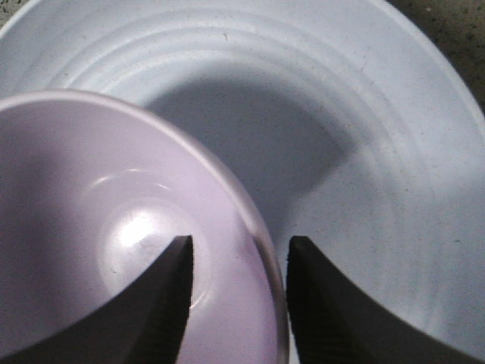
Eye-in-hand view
On which side of the plate seen at (347, 127) does the gripper appear in the picture, right or left?
A) left
B) right
A
Taking the plate seen at (347, 127) as the reference point, is the bowl seen at (104, 181) to the right or to the left in the picture?
A) right
B) left
B
To steer the gripper away from the bowl seen at (104, 181), which vertical direction in the image is correct?
A) down
B) up
A
Would the gripper's fingertips pass the plate seen at (347, 127) on a forward move of 6 cm?
A) No
B) Yes
B
Is 6 cm forward too short, in the sense that the gripper's fingertips would stop short of the bowl seen at (104, 181)?
A) Yes
B) No
B
